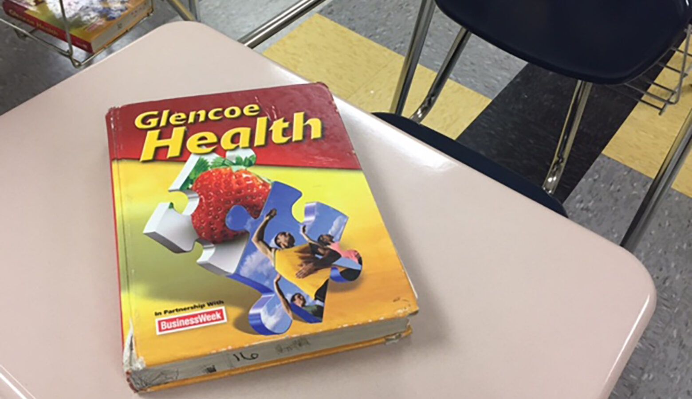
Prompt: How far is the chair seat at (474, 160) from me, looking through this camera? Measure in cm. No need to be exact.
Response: 131

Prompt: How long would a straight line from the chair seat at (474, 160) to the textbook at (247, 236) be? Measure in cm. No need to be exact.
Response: 48

